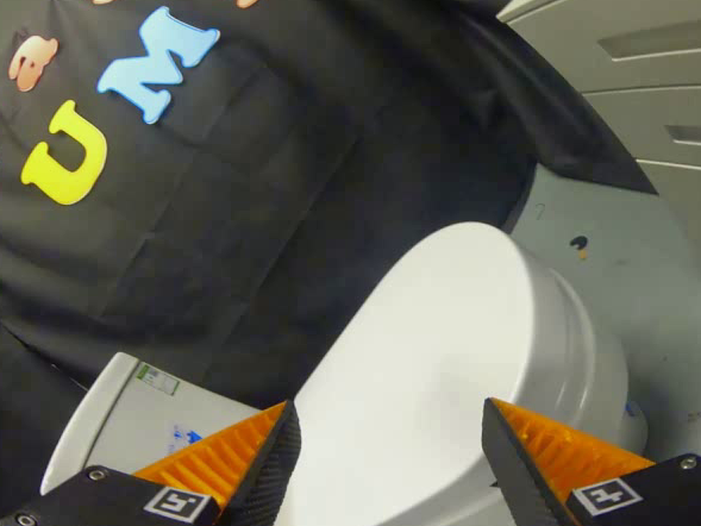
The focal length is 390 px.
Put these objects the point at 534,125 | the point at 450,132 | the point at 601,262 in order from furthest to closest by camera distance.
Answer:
the point at 450,132
the point at 534,125
the point at 601,262

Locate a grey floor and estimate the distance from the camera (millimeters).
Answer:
(693, 325), 426 millimeters

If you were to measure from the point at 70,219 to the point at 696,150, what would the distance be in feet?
4.59

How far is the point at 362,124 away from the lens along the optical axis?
998 mm

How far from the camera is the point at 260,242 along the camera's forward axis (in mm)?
1036

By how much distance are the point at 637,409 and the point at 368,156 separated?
91.3cm

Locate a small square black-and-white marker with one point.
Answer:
[179,503]

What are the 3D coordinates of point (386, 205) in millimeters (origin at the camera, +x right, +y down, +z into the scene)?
(96, -180, 1045)

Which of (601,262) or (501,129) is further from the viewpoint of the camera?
(501,129)

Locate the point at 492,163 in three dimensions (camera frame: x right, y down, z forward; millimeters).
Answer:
(412, -335, 1057)

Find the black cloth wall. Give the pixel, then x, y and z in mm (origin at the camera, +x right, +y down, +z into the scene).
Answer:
(217, 218), at (-365, -135, 1014)

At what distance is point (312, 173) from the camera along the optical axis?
3.307 ft

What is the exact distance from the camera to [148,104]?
941 millimetres

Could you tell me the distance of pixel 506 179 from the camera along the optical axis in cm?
107.1

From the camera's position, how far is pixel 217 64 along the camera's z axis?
3.068 feet

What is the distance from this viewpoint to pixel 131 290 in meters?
1.03

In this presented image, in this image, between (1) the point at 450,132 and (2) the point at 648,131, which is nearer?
(2) the point at 648,131

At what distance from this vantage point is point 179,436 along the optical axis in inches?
15.67

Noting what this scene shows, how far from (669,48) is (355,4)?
3.438 ft

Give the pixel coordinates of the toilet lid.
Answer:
(431,373)

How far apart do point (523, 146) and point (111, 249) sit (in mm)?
1280

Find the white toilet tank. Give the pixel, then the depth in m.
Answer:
[121, 414], 0.372 m
